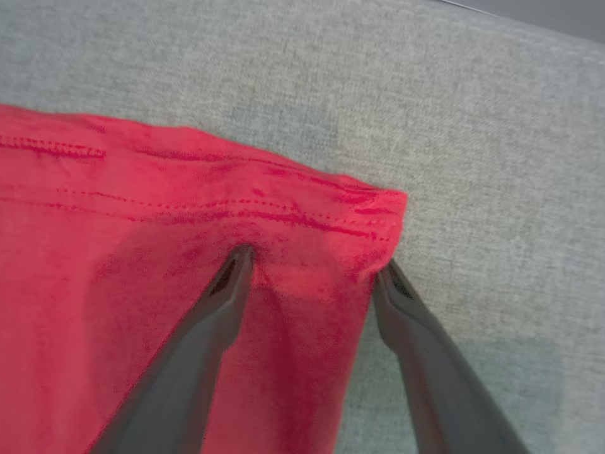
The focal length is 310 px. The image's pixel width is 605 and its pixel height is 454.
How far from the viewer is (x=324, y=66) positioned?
4.52 inches

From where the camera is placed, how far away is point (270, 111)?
0.116 m

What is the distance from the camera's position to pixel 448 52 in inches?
4.53

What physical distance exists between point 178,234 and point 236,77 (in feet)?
0.207

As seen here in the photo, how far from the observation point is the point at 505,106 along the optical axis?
0.114 metres

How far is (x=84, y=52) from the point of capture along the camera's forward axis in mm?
125

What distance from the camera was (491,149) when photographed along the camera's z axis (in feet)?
0.376

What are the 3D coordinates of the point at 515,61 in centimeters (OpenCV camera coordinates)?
(8.0, -6.2, 11.4)

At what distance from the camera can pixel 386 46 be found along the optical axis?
0.378ft

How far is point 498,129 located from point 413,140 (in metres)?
0.032

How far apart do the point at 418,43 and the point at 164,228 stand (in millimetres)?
117

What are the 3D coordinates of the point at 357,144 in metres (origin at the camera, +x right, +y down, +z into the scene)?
(0.021, -0.031, 0.116)

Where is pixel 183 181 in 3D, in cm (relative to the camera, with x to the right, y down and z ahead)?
(-4.4, -1.7, 11.2)

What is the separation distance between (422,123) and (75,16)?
143mm

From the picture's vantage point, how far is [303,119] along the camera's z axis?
0.116 meters

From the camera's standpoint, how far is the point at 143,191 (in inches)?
4.39

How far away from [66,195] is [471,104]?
0.155 metres
